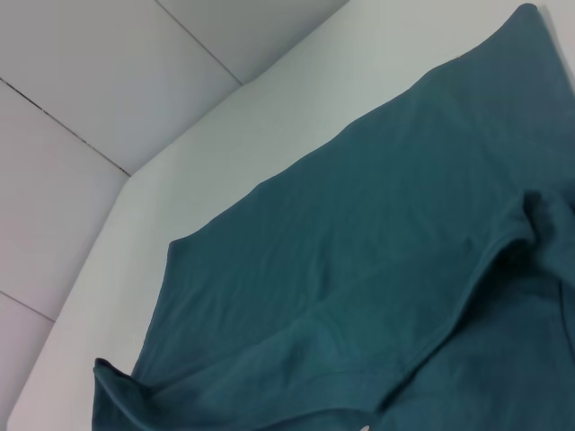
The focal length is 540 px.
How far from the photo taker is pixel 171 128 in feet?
3.703

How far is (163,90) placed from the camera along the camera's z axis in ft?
3.483

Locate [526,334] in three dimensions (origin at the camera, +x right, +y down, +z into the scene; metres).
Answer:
(0.126, 0.063, 0.296)

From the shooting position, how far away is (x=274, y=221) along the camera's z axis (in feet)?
1.948

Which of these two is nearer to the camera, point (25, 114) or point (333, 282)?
point (333, 282)

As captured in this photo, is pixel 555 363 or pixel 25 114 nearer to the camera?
pixel 555 363

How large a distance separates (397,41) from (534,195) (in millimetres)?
361

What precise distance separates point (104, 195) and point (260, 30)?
1.625 ft

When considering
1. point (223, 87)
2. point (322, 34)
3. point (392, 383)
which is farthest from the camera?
point (223, 87)

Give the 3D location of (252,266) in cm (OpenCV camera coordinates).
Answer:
(-4.3, 5.2, 56.9)

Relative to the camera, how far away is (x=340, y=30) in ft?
2.697

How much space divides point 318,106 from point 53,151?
2.193ft

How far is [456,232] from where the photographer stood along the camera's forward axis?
0.382m

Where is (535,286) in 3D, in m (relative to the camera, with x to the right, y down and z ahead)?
(0.136, 0.040, 0.310)

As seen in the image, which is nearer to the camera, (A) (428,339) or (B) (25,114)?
(A) (428,339)

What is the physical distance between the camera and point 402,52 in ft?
2.046

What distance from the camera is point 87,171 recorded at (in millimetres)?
1163

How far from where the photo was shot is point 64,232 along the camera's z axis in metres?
1.075

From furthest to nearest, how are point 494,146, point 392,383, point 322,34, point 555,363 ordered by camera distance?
point 322,34
point 494,146
point 392,383
point 555,363

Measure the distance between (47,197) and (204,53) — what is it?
1.382ft

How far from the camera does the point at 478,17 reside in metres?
0.550

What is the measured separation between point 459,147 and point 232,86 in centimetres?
67.7

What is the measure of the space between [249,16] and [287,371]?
69.1 cm
